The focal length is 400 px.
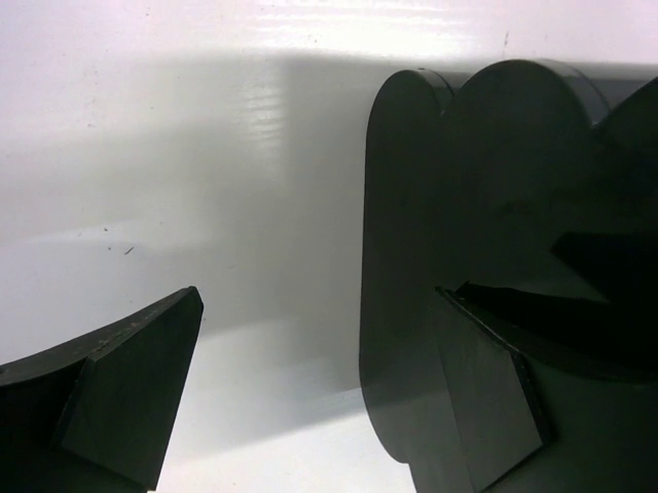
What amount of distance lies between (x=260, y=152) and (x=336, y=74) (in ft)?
0.165

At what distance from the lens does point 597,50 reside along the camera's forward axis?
229 millimetres

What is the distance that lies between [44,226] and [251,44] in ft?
0.376

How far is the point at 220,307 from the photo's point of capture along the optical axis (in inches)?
8.08

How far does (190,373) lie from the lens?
21.2cm

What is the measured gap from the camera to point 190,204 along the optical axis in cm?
18.3

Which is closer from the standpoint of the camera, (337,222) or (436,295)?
(436,295)

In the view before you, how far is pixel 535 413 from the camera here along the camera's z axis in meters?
0.076

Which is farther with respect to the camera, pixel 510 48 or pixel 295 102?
pixel 510 48

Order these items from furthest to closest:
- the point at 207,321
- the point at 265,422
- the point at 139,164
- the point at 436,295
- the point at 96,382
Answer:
the point at 265,422 → the point at 207,321 → the point at 139,164 → the point at 436,295 → the point at 96,382

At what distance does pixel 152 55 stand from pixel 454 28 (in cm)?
14.0

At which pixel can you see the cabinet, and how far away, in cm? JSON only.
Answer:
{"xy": [494, 186], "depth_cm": 12.6}

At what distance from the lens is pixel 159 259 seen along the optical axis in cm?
18.7

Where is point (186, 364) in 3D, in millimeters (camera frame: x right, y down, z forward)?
(-49, 39, 135)

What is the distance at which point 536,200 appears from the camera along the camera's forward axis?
11.0 centimetres

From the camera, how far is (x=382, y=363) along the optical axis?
21.9 centimetres

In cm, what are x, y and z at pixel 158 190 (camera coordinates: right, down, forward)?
(-7.6, -2.5, 17.6)

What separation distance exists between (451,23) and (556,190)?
0.432 ft
